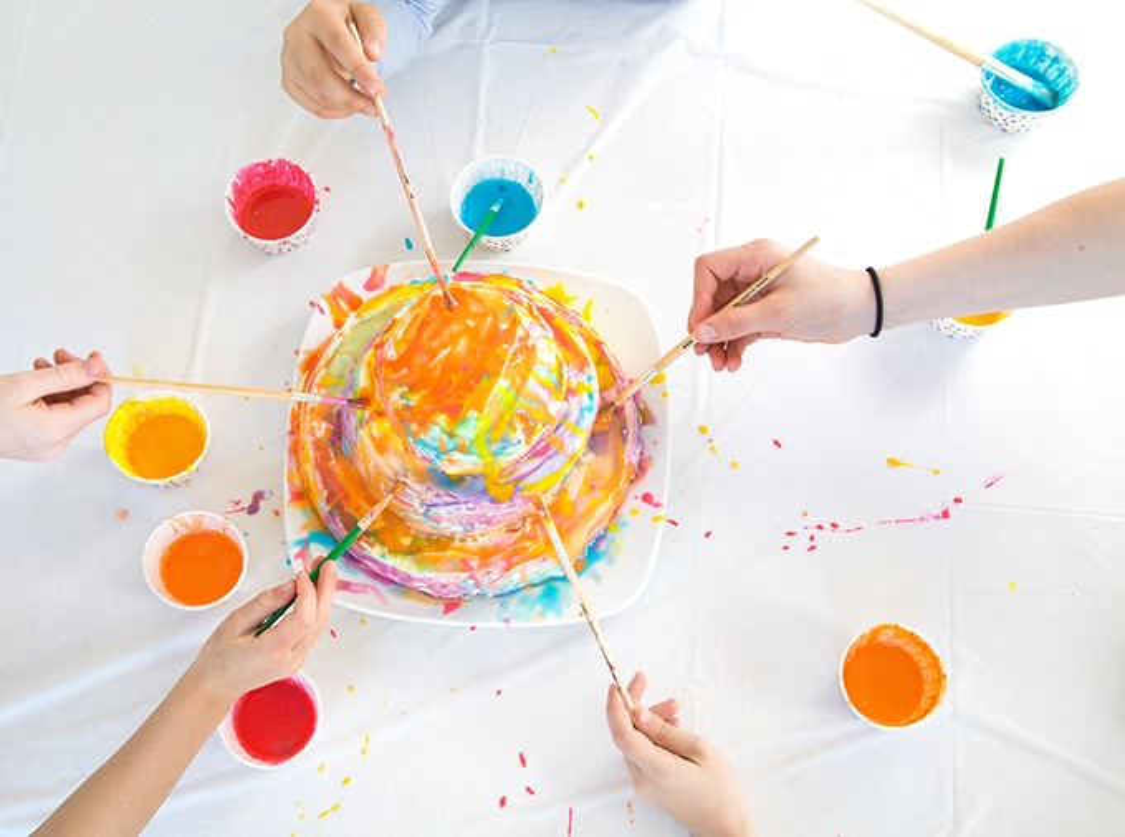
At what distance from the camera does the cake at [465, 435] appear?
Depth: 72 cm.
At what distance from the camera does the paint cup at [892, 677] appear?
Depth: 83 cm.
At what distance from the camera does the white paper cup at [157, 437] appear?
Depth: 87 cm.
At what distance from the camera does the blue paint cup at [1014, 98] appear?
Depth: 95 cm.
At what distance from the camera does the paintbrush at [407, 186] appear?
Depth: 73 cm.
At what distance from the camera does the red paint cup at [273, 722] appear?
Depth: 81 cm.
